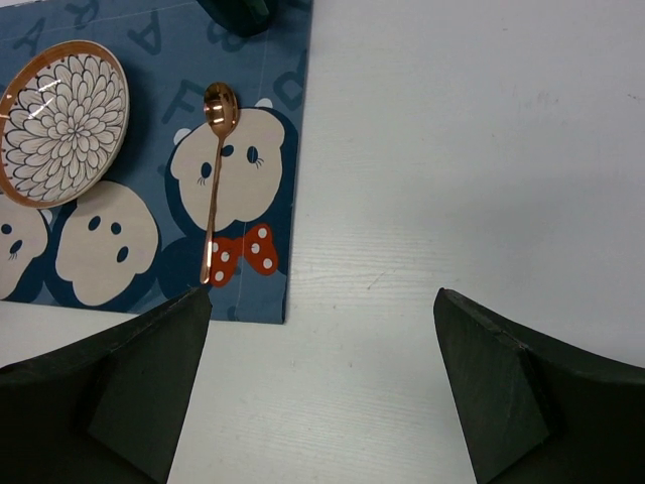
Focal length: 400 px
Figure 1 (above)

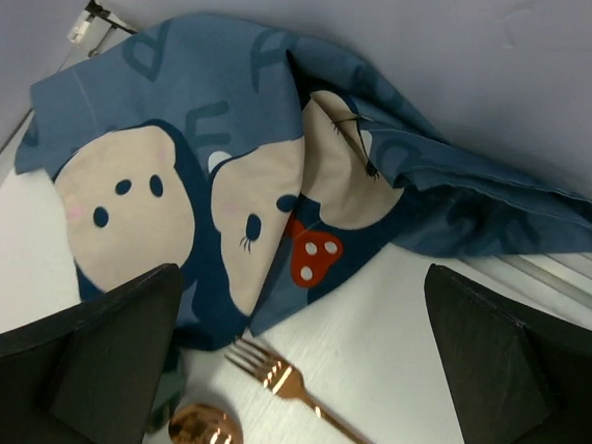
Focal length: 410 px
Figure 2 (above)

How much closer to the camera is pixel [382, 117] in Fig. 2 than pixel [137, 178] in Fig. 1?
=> 160 mm
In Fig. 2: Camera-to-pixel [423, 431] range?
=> About 273 mm
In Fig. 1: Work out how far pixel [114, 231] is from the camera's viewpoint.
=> About 440 mm
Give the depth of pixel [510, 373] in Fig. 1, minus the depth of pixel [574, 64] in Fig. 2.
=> -89 mm
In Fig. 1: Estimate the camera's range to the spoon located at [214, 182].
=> About 414 mm
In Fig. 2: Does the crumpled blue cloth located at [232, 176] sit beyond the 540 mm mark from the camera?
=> No
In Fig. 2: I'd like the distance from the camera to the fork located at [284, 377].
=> About 294 mm
